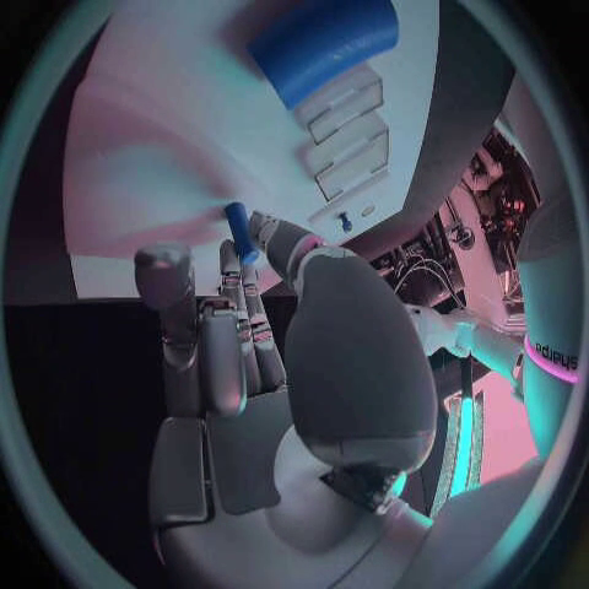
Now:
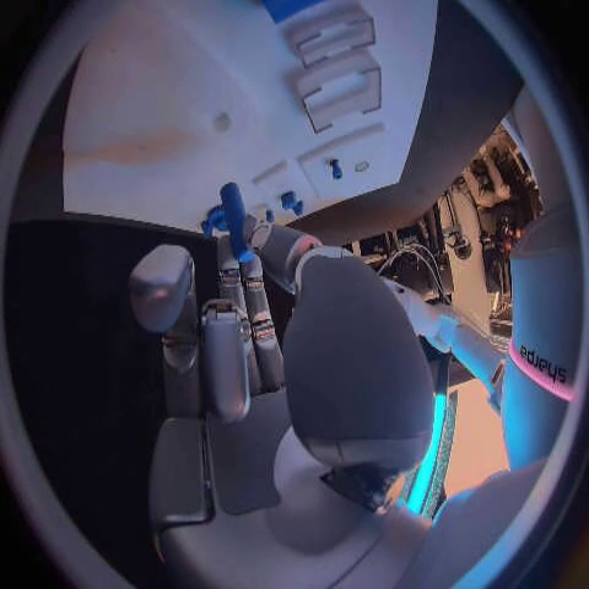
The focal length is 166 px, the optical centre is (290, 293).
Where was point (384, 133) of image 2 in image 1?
[388, 177]
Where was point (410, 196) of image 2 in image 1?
[413, 216]
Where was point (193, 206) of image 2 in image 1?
[208, 278]
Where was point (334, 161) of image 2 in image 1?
[343, 214]
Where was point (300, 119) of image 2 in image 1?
[309, 187]
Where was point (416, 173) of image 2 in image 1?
[418, 197]
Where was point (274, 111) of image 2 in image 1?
[284, 186]
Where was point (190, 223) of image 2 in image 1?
[206, 291]
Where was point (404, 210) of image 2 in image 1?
[408, 228]
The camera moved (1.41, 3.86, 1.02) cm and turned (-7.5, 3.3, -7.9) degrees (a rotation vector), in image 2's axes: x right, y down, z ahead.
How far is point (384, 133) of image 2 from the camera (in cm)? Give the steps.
Match in image 1: (388, 177)
Lens distortion: too large to triangulate
Estimated depth ≈ 15.1 cm
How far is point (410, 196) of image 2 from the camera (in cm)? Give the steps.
Match in image 1: (413, 216)
Lens distortion: too large to triangulate
Estimated depth ≈ 33.6 cm
